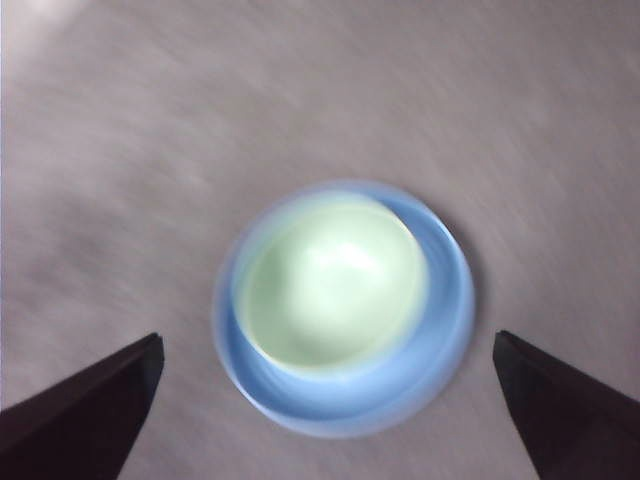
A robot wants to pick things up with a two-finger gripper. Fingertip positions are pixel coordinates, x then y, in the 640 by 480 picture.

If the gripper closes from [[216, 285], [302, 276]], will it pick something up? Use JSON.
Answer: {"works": true}

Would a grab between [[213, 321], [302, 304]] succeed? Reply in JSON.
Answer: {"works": true}

